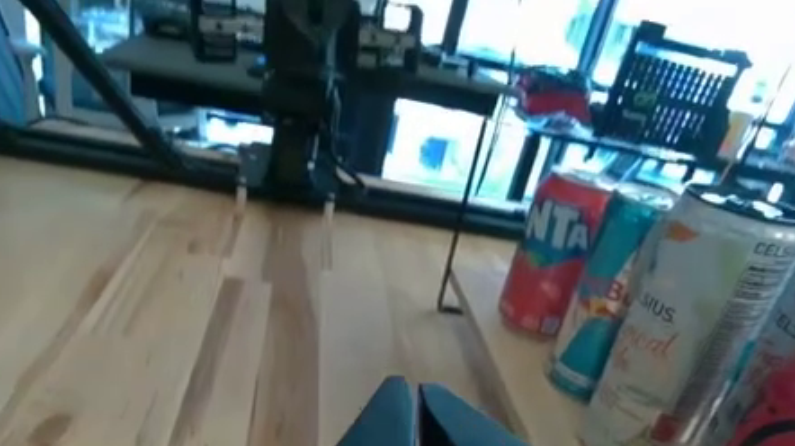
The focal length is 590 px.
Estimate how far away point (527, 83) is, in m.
2.57
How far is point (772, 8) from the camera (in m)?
3.53
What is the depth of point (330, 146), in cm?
72.3
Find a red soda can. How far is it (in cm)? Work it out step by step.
Location: (571, 196)
Edge pixels: (522, 330), (580, 173)
Apparent size = sqrt((580 - 522)^2 + (330 - 173)^2) = 167 px
Physical size ≈ 12.1 cm
Distance = focal length * physical size / apparent size = 590 * 12.1 / 167 = 42.7 cm
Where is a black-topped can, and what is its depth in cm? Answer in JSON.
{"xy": [723, 247], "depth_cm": 26.0}
